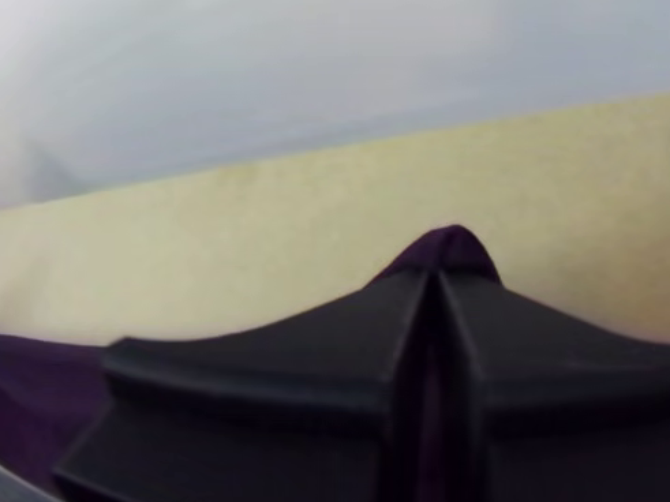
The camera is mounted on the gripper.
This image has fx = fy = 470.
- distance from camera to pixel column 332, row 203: 28.1 cm
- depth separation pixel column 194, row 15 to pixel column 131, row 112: 11.8 cm
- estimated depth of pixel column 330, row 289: 24.9 cm
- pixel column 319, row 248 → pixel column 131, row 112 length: 30.9 cm
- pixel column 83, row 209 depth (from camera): 45.0 cm
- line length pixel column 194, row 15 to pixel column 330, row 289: 24.7 cm
